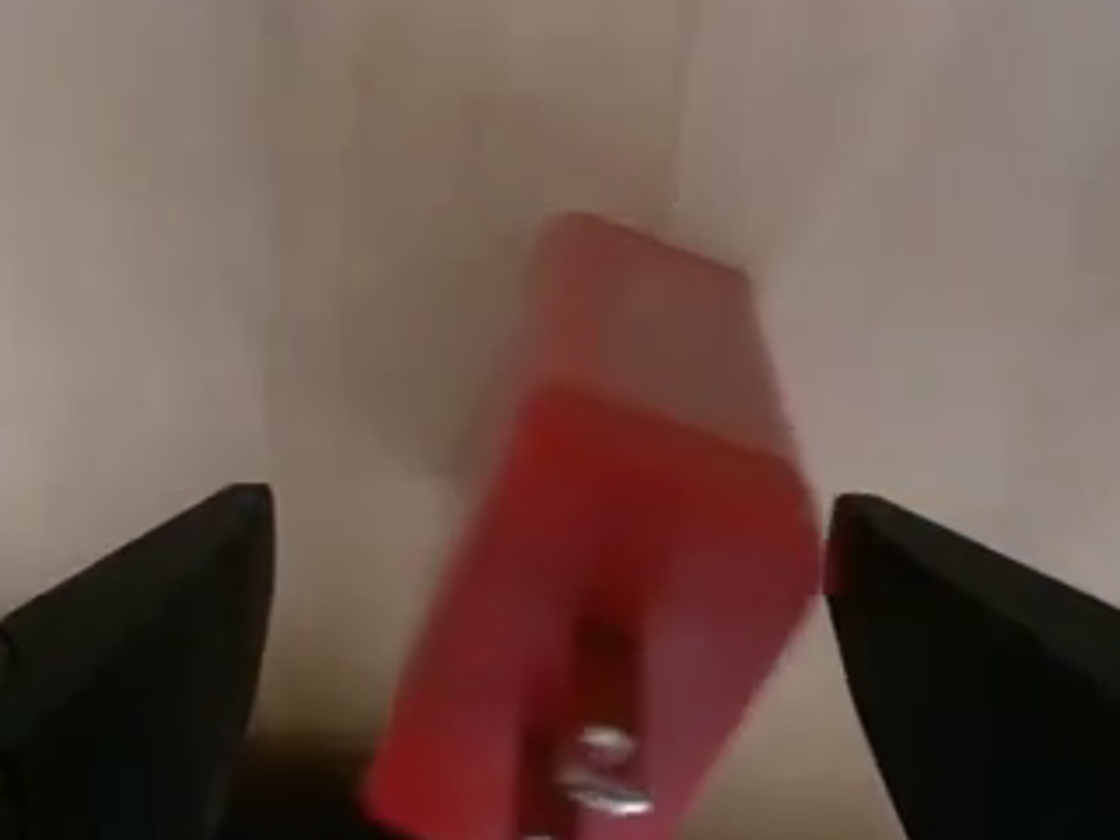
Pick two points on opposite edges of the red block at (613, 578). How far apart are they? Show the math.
Real size ≈ 2.8 cm
Opposite edges: (463, 530), (792, 636)
Size in the image = √((792 − 463)² + (636 − 530)²) = 346 px
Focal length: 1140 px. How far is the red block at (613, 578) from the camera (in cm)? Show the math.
Depth = focal length × real size / size in the image = 1140 × 2.8 / 346 = 9.2 cm
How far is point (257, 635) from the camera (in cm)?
9.9
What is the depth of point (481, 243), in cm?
13.9
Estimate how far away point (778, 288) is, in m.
0.136
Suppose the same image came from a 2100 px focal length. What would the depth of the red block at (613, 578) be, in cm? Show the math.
Depth = focal length × real size / size in the image = 2100 × 2.8 / 346 = 17.0 cm
